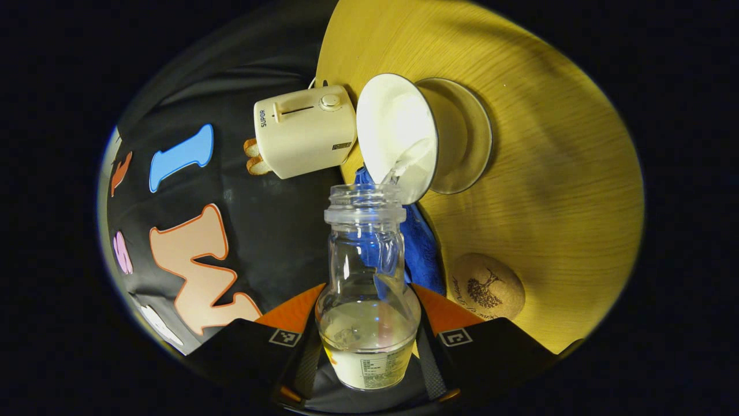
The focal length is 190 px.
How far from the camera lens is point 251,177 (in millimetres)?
380

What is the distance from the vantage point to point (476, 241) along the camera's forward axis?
0.497 feet

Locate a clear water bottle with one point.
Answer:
(366, 277)

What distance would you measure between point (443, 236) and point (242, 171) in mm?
452

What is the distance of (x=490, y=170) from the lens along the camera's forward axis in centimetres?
11.4

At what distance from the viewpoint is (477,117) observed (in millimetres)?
95

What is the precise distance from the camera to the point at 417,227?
20.7cm

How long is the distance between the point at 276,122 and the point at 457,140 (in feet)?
0.792

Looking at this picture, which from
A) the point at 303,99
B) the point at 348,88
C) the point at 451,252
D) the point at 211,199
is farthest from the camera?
the point at 211,199

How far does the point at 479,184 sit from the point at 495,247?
6.4 centimetres

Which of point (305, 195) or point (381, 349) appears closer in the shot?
point (381, 349)

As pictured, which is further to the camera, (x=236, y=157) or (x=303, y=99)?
(x=236, y=157)

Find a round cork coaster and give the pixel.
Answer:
[486, 287]

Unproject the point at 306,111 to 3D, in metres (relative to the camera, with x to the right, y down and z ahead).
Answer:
(-0.093, -0.172, 0.232)

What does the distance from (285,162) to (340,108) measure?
0.440 feet

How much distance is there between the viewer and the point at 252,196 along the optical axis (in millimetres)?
385

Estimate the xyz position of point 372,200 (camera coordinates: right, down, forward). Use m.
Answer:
(0.002, -0.006, 0.091)

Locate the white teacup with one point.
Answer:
(392, 133)

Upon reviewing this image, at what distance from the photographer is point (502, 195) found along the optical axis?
11.2 centimetres

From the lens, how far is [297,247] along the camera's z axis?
0.416m

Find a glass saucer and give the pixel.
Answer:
(469, 138)
